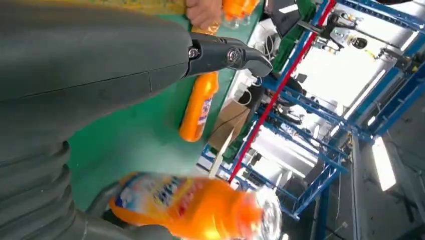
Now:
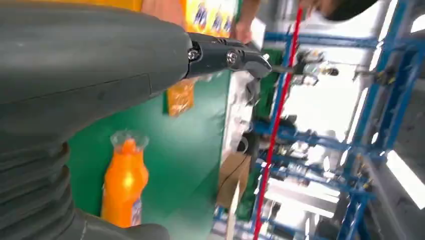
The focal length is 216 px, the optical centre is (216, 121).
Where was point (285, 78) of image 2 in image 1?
[309, 37]
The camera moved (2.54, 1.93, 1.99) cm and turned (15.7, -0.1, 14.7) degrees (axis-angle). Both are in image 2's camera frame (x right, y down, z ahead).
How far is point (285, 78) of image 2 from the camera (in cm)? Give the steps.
Match in image 1: (309, 37)
Lens distortion: small
With the camera's turn undone = (309, 37) rotated by (-15.7, 0.1, -14.7) degrees = (287, 81)
Shift in y = 81 - 78 = 3 px, too small to triangulate
Estimated depth ≈ 209.0 cm
